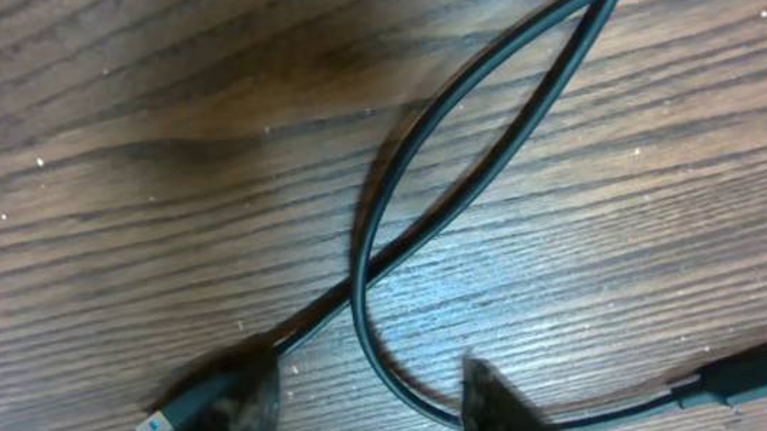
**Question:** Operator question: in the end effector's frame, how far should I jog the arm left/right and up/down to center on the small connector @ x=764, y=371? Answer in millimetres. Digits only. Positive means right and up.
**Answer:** 124, -37

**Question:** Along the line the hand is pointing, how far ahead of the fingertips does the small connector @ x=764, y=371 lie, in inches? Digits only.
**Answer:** 1.5

